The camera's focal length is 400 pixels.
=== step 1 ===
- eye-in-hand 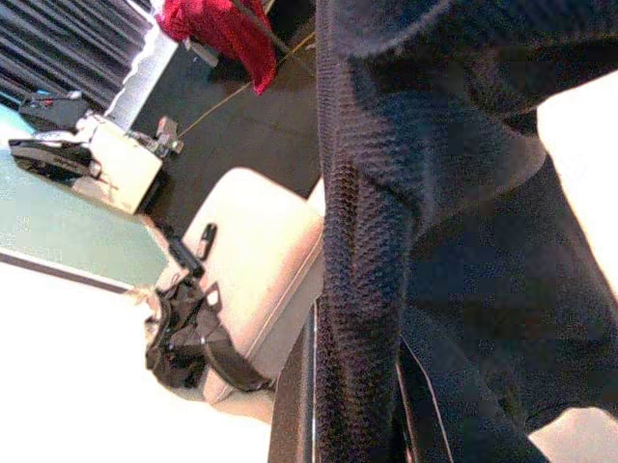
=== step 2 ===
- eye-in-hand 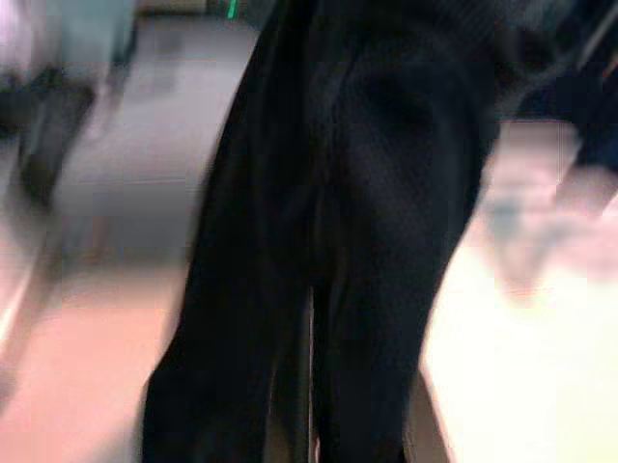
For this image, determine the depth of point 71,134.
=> 82.5 cm
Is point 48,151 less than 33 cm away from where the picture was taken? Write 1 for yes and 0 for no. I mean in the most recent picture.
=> 0
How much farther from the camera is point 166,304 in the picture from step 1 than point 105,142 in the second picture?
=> 17.9 cm
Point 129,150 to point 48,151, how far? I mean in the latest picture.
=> 16.6 cm
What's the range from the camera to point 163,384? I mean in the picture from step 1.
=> 95.6 cm
